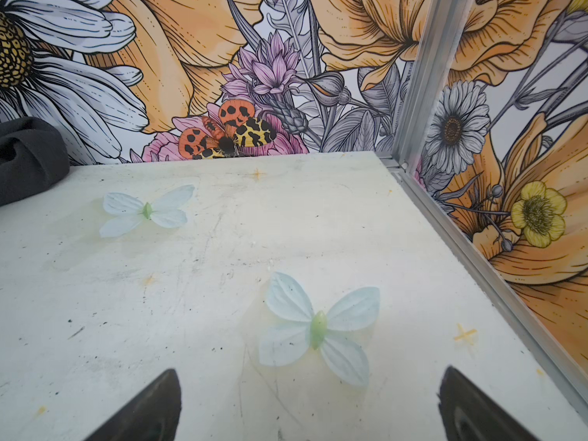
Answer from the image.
further back: the spot at pixel x=32, y=330 or the spot at pixel x=481, y=431	The spot at pixel x=32, y=330
camera range to the spot at pixel x=277, y=356	7.7 inches
the spot at pixel x=202, y=358 observed depth	7.7 inches
far object the spot at pixel x=303, y=52 vs the spot at pixel x=540, y=220	The spot at pixel x=303, y=52
